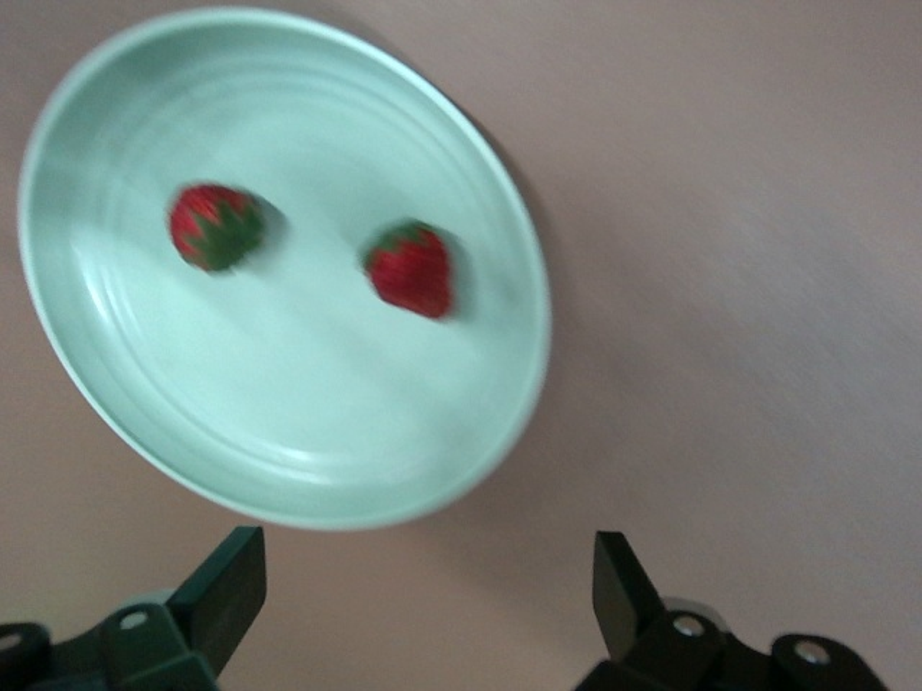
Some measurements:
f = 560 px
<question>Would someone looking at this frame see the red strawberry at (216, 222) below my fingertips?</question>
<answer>No.</answer>
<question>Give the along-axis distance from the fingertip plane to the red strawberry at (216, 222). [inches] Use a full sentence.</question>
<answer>Along the tool axis, the red strawberry at (216, 222) sits beyond the tool tip by 1.3 inches.</answer>
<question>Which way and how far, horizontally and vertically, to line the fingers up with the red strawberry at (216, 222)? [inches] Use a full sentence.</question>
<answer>The sideways and vertical offset from the gripper's axis to the red strawberry at (216, 222) is 2.9 inches left and 4.1 inches up.</answer>
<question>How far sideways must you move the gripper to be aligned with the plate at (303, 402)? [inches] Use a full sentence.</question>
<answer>Measured left/right from the fingertips, the plate sits 2.4 inches left.</answer>
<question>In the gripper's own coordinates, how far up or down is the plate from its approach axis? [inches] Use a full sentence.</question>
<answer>The up/down offset of the plate from the tool axis, in the end effector's frame, is 1.3 inches up.</answer>
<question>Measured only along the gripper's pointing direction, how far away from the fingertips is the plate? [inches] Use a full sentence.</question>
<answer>For the fingertips to be even with the plate, the arm must advance 3.4 inches.</answer>
